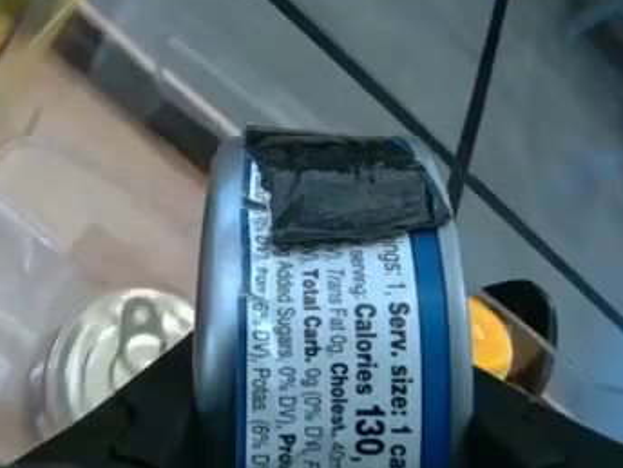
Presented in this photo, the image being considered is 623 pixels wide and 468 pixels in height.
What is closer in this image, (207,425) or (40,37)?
(207,425)

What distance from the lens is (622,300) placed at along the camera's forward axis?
257.0cm

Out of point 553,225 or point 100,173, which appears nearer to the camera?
point 100,173

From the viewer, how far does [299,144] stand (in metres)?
0.089

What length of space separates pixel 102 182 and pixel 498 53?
2625 mm

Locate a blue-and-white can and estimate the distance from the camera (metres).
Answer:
(328,336), 0.071 metres

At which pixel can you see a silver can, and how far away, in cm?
(111, 363), 23.2 cm

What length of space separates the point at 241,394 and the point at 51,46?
29.9 centimetres

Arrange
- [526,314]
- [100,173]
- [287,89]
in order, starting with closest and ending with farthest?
[100,173], [526,314], [287,89]

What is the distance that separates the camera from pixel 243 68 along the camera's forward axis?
1.649 meters

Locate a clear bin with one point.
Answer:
(11, 207)

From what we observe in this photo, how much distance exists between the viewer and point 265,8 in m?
1.805

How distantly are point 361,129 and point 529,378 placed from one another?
1520 mm

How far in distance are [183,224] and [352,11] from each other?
191.8 cm

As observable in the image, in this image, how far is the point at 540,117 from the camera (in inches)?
105.92

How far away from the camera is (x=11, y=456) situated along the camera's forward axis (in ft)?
0.767

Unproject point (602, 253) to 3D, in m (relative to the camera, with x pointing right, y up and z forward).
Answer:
(1.205, -0.082, 2.604)

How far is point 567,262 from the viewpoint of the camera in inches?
94.41

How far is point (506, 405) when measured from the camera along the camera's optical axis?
75 mm

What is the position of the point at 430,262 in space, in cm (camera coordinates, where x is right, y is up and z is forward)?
(1.5, -0.4, 7.7)
